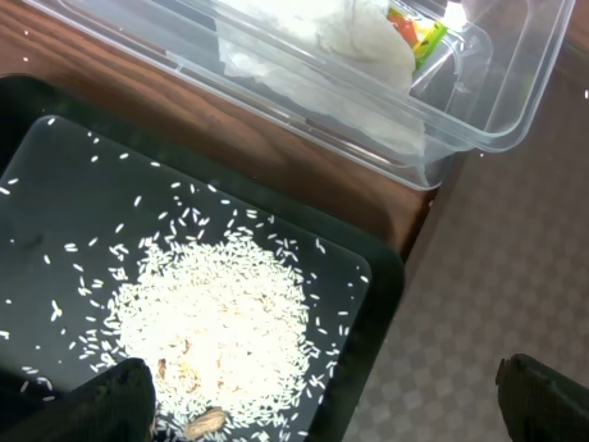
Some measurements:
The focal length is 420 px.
> Where does the black tray at (19, 110) lie vertically with respect to the gripper's line of approach, according to the wrist camera (centimetres)?
2.7 up
> Based on this wrist cam shot, is the black tray at (19, 110) left of where the TCP is now? Answer yes or no.
yes
> What depth would a depth sensor at the camera report for the black tray at (19, 110) (centimetres)? Number only.
25.5
